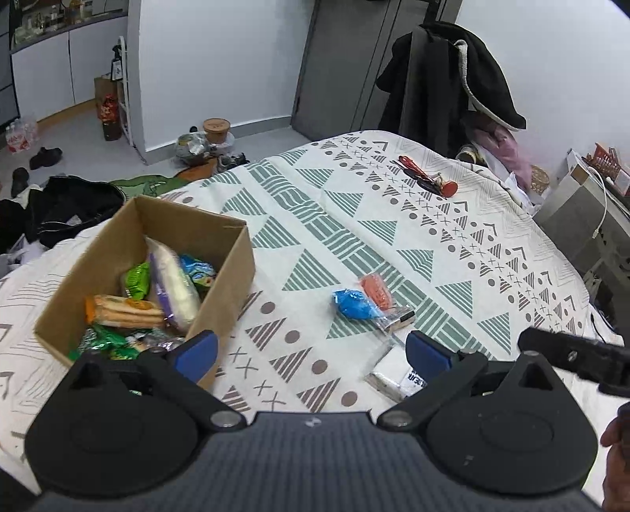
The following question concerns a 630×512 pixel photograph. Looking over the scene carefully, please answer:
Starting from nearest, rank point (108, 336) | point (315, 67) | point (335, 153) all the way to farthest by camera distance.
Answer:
point (108, 336)
point (335, 153)
point (315, 67)

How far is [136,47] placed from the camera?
808mm

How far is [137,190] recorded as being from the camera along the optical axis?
3.588 feet

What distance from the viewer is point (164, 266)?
0.986ft

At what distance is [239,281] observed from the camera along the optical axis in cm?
29.3

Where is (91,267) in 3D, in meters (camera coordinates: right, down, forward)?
(-0.234, 0.005, 0.246)

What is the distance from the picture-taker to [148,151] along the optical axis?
1184mm

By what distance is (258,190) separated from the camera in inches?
19.34

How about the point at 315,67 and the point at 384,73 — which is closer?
the point at 384,73

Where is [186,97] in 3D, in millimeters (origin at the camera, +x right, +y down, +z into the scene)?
(-595, -780, 1135)

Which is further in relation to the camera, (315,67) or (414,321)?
(315,67)

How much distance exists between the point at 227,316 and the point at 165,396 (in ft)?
0.699

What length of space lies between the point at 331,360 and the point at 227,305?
127 millimetres

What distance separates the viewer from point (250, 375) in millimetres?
285

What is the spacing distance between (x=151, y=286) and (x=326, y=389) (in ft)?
0.764

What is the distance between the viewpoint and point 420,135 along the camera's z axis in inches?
30.53

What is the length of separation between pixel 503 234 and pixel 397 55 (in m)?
0.693
